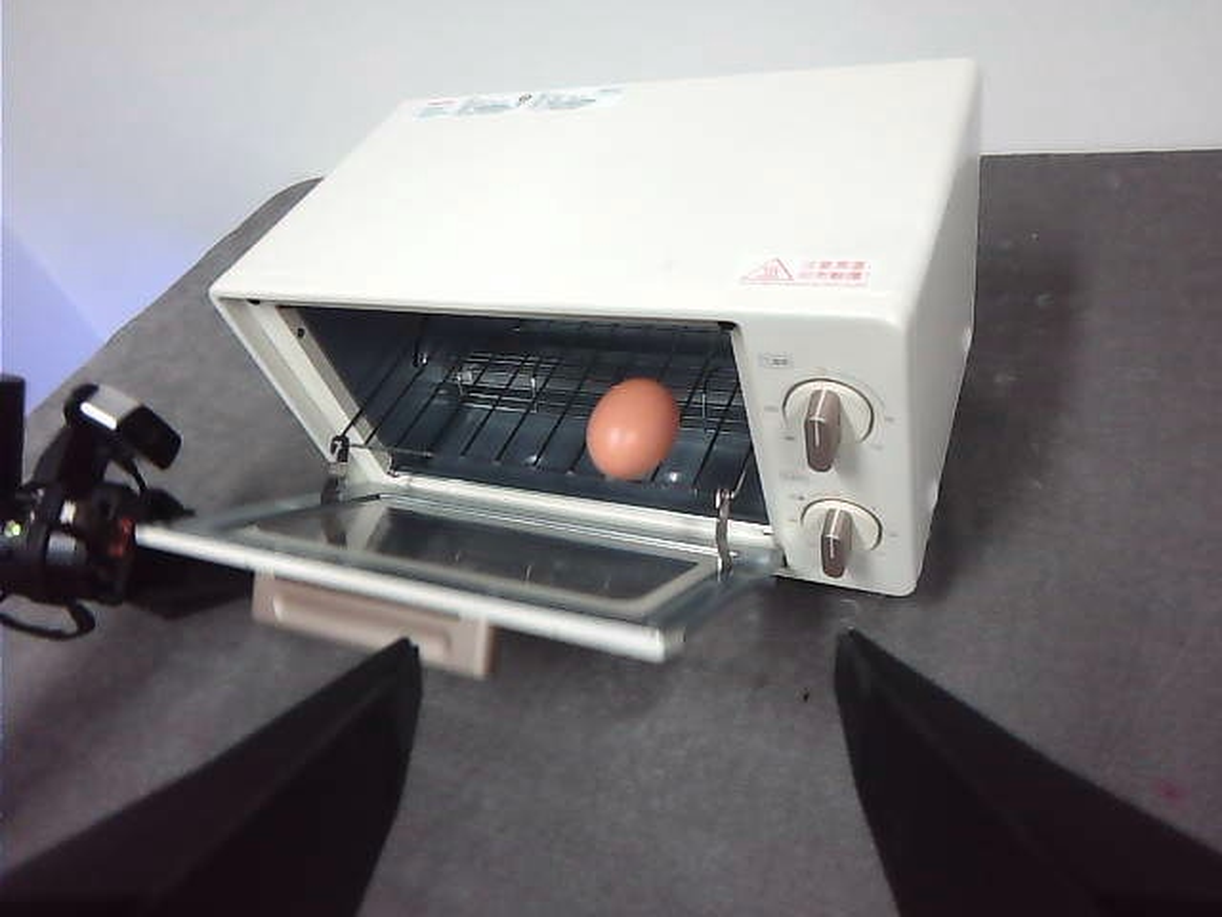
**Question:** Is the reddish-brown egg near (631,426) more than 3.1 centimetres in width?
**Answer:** Yes

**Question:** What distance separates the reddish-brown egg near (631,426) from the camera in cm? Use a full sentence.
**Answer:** The z-distance from the camera to the reddish-brown egg near (631,426) is 41.8 centimetres.

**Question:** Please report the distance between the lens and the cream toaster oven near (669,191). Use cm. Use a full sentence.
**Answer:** The camera's distance to the cream toaster oven near (669,191) comes out to 40.6 centimetres.

